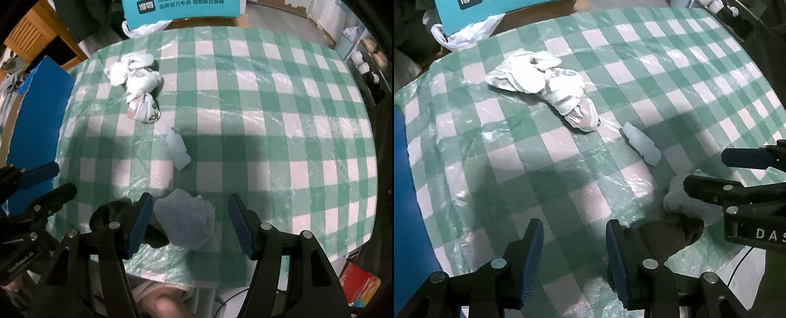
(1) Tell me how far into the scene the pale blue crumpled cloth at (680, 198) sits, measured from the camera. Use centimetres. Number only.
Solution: 17.8
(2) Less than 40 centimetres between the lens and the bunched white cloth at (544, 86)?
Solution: Yes
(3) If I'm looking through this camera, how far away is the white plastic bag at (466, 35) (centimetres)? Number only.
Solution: 33.2
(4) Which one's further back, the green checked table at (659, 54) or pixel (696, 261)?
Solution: green checked table at (659, 54)
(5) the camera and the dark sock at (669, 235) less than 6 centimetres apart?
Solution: No
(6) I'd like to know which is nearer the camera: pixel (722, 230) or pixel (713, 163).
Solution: pixel (722, 230)
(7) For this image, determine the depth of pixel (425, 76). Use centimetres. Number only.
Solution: 20.4
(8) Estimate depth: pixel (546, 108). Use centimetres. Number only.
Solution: 22.7
